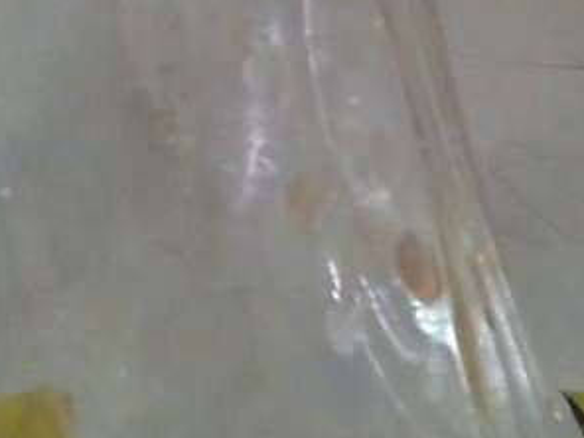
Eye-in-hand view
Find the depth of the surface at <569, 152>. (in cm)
Maybe 21.7 centimeters.
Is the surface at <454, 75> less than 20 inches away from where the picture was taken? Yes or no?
Yes.
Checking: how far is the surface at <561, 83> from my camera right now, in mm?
Its depth is about 222 millimeters.
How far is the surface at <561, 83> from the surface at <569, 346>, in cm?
approx 7.4 centimeters
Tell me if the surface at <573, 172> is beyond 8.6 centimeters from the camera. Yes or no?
Yes.
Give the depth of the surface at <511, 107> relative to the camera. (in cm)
The depth is 22.8 centimeters.
